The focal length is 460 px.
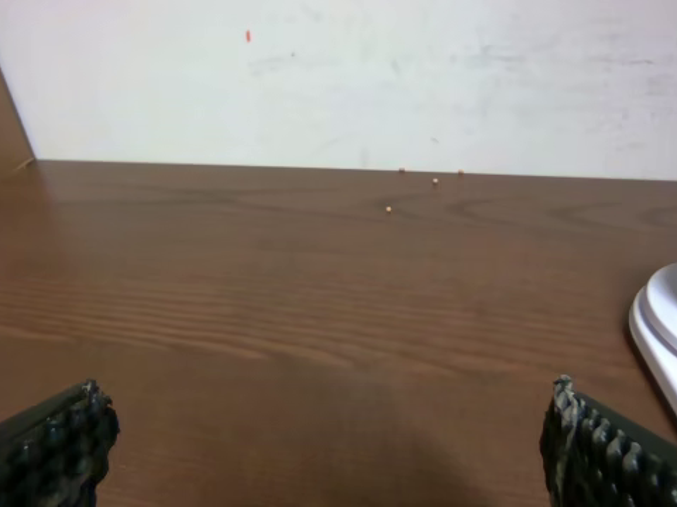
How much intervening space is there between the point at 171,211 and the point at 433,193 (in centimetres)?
30.8

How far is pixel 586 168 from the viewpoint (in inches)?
22.61

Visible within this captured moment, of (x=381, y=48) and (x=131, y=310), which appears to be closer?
(x=131, y=310)

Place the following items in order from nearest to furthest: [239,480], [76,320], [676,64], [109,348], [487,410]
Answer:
[239,480] < [487,410] < [109,348] < [76,320] < [676,64]

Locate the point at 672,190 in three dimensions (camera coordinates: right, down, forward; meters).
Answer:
(0.397, -0.075, 0.546)

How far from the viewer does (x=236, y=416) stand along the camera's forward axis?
284 millimetres

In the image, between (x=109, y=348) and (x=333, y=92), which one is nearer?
(x=109, y=348)

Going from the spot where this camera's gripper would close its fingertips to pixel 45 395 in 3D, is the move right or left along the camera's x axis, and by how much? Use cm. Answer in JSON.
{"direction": "left", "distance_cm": 19.3}

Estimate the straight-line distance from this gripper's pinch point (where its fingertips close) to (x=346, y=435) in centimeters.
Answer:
19.2

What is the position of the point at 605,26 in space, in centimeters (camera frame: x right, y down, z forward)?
(28.7, -24.5, 49.1)

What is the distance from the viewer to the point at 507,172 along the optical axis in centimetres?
59.0

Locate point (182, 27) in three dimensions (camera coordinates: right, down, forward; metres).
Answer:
(-0.188, -0.273, 0.547)

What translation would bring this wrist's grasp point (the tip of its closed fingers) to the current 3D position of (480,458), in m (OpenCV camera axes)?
(0.082, 0.082, 0.163)

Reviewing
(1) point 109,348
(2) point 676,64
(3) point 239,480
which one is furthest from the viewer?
(2) point 676,64

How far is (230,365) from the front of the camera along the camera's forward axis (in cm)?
32.1

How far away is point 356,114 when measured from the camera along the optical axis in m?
0.58

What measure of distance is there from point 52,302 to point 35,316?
1.8cm

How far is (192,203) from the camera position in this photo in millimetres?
540

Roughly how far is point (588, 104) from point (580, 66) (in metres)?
0.05

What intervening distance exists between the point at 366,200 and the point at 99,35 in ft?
1.29

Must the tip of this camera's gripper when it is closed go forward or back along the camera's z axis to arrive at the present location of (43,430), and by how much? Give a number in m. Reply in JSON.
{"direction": "back", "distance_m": 0.020}

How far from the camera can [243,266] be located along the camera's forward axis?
0.43 meters

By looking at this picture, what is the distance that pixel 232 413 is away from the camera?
0.939 feet

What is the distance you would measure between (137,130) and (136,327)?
14.65 inches

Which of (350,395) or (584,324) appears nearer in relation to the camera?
(350,395)

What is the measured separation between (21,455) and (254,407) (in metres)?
0.23

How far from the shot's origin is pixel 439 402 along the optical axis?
29.2cm
